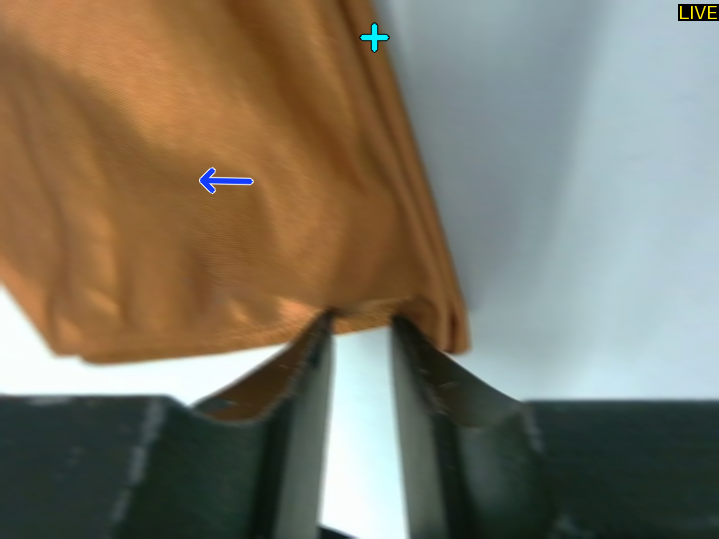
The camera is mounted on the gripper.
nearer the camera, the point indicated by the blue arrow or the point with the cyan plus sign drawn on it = the point with the cyan plus sign drawn on it
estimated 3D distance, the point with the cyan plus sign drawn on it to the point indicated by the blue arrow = 8 centimetres
